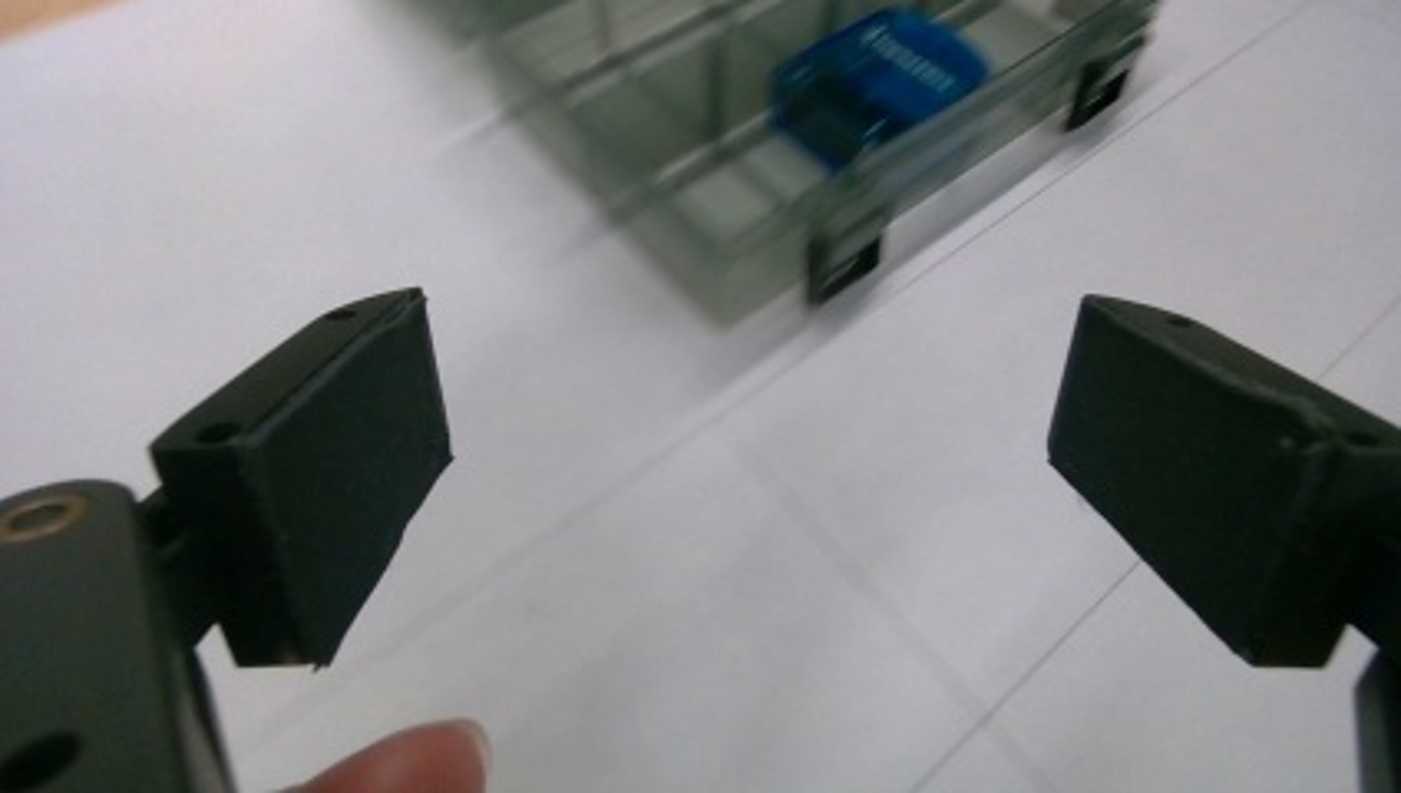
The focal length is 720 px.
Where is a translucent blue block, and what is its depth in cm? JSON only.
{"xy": [893, 67], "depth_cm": 22.8}
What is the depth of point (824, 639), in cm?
16.2
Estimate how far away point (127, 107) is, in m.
0.255
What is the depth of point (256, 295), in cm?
21.2
